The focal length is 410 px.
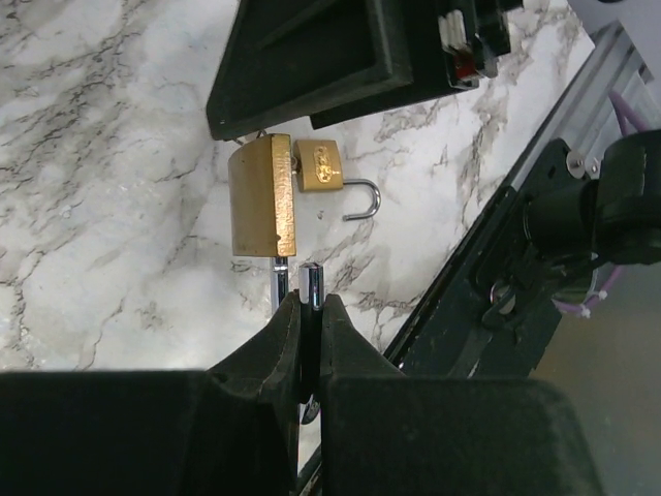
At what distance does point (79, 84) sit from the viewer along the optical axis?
23.3 centimetres

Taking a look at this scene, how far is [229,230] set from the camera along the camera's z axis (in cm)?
26.4

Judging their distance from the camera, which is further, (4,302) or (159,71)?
(159,71)

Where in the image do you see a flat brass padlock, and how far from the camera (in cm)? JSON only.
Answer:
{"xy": [261, 196], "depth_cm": 16.7}

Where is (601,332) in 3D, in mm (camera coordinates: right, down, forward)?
(285, 84, 425)

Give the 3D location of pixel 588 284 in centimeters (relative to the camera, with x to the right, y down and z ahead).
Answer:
(26.7, 3.3, 42.0)

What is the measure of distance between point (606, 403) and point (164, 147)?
1.576 ft

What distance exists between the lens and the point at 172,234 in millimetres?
248

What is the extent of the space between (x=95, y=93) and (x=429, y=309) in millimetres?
276

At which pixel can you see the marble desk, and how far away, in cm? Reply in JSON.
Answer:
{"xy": [94, 155], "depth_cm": 23.3}

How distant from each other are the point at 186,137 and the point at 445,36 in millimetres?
191

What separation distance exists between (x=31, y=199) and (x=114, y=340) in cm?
8.9

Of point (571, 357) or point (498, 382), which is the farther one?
point (571, 357)

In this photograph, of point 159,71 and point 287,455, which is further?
point 159,71

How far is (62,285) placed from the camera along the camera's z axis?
0.723ft

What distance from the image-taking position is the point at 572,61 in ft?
1.486

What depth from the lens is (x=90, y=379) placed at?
0.034 meters

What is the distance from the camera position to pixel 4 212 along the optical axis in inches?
8.34

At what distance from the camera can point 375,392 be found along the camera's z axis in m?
0.033
